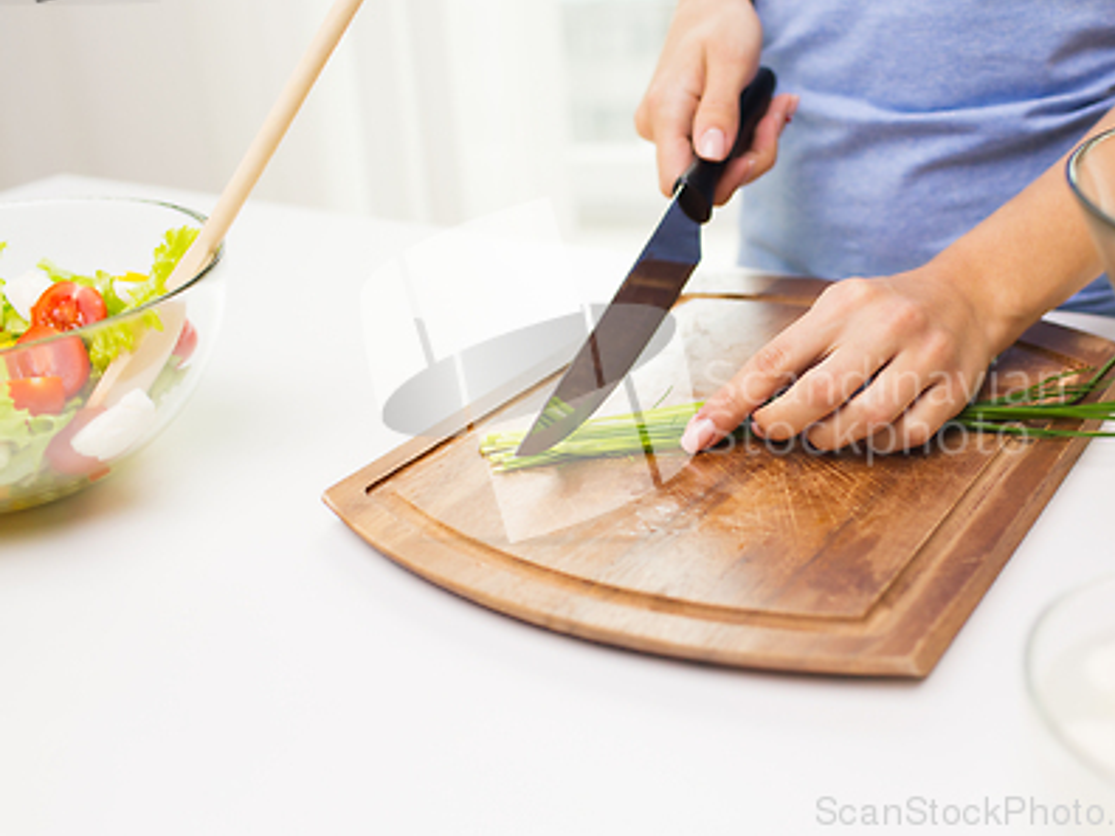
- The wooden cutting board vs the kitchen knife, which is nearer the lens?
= wooden cutting board
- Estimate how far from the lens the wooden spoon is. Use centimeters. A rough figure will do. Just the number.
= 68
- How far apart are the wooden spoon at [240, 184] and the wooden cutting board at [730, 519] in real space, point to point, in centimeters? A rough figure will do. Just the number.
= 27
